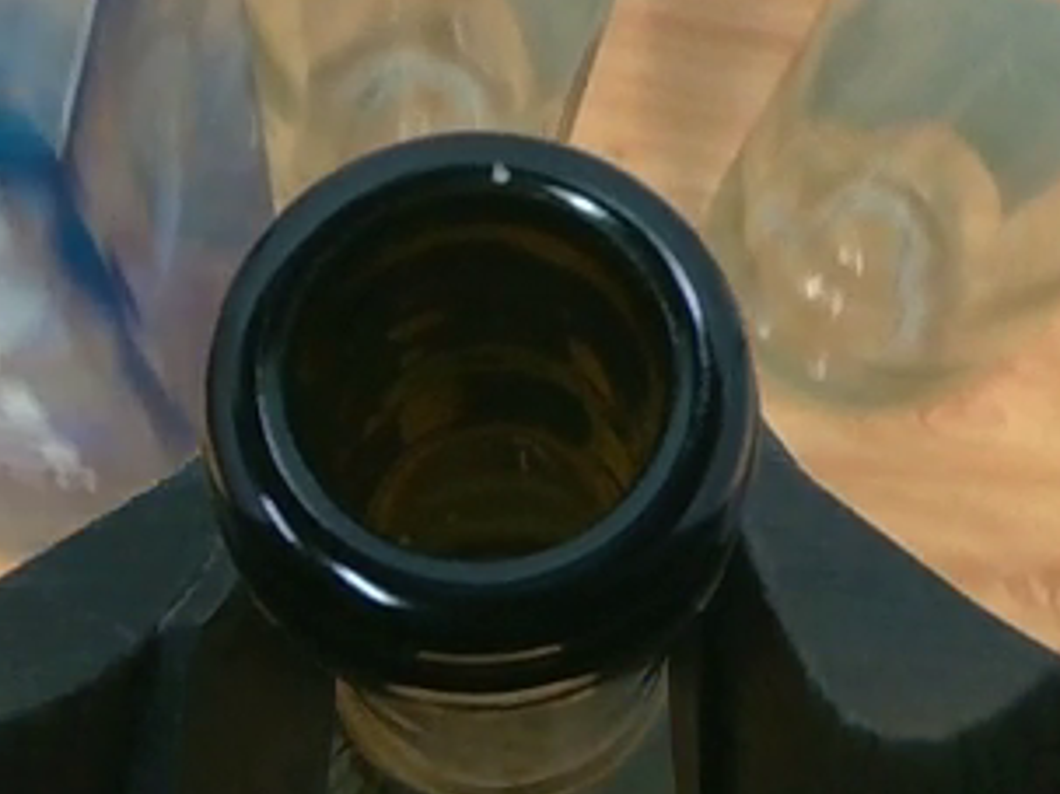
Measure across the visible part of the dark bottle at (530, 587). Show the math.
Physical size ≈ 3.0 cm
Edge pixels: (227, 544), (698, 612)
Size in pixels = √((698 − 227)² + (612 − 544)²) = 476 px
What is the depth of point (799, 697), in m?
0.07
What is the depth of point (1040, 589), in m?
0.39
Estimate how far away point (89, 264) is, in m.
0.14
